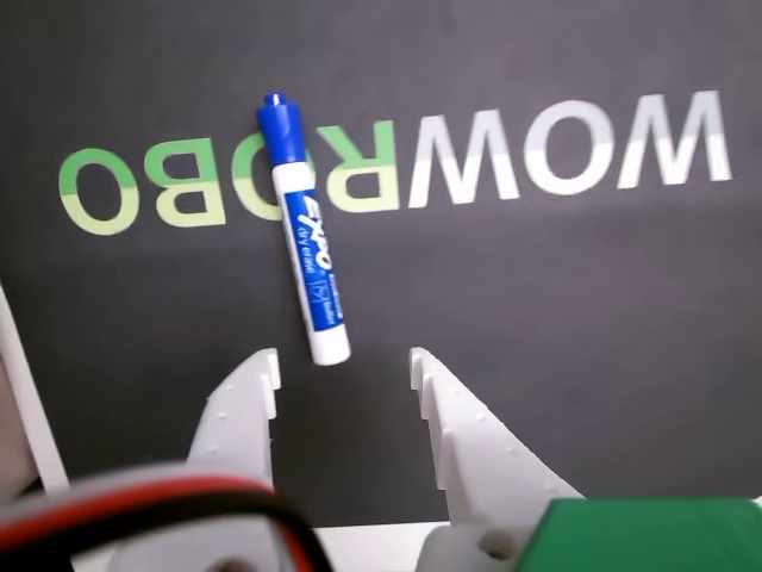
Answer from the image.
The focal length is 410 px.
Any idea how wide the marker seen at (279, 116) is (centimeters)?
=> 1.7
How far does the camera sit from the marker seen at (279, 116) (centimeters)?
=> 17.1
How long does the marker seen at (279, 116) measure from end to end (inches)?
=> 4.8
